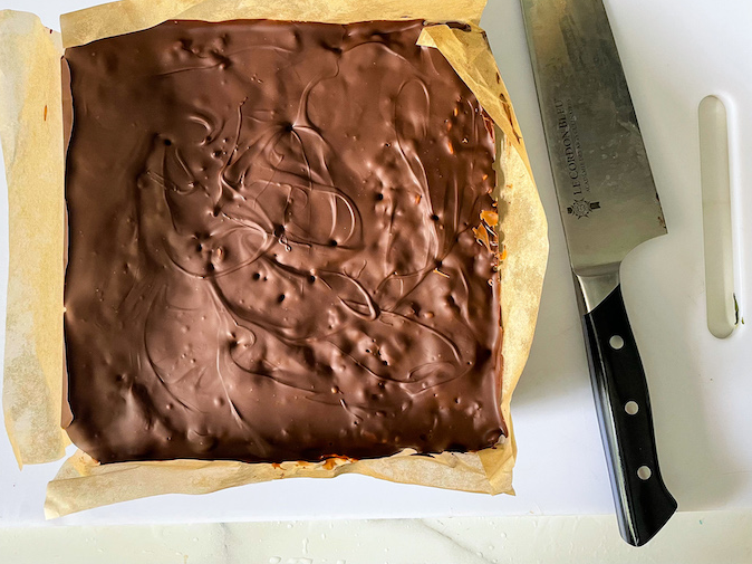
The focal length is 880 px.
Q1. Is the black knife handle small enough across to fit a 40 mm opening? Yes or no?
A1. Yes.

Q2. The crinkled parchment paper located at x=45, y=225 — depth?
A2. ~419 mm.

